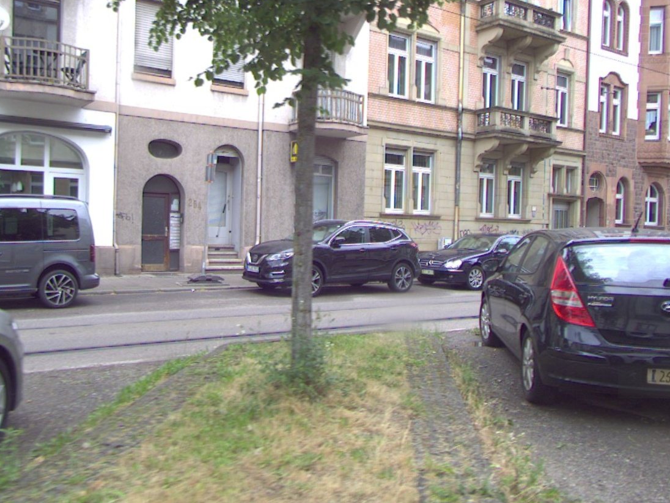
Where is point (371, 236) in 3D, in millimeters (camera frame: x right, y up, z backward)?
(776, 330, -13928)

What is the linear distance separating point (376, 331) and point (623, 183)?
2536 cm

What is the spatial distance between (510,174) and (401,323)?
56.4 ft

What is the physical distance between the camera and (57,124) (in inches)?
519

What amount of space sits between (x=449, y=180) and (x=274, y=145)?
758cm

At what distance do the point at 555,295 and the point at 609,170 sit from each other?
25.6 metres

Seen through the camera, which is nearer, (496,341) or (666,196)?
(496,341)

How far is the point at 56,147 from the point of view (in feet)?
45.6

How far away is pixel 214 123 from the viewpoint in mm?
16012

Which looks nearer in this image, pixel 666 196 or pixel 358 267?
pixel 358 267

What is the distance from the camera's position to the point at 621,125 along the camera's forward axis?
94.5 feet

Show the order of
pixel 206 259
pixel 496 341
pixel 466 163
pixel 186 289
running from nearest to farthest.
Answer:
pixel 496 341 → pixel 186 289 → pixel 206 259 → pixel 466 163

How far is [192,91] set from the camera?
51.1 ft

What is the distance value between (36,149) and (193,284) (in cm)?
509

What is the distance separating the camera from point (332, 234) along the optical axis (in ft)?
43.1

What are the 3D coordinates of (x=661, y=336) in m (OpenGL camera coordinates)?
(2.37, -0.60, -4.89)

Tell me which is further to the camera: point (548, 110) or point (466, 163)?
point (548, 110)

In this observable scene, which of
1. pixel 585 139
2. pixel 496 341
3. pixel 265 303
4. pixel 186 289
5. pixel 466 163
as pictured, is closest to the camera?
pixel 496 341

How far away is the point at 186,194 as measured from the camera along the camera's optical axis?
51.2ft

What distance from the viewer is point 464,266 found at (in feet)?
51.7

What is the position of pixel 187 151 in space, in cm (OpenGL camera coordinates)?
(-392, 256, -1558)

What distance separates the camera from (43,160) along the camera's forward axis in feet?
44.0

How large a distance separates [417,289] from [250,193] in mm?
5570
